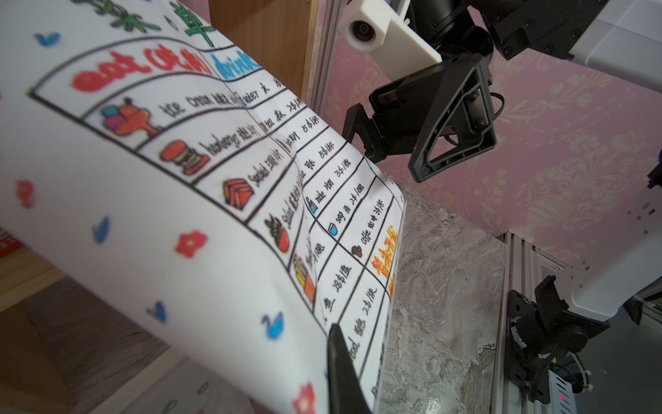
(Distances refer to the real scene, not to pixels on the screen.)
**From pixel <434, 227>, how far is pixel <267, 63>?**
557 mm or so.

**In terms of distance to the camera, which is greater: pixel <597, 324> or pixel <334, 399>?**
That's pixel <597, 324>.

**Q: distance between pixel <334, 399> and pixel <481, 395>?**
Somewhere around 489 mm.

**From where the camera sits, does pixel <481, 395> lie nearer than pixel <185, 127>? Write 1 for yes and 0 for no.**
0

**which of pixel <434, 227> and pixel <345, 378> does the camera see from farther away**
Pixel <434, 227> lies farther out.

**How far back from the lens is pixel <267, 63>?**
343 mm or so.

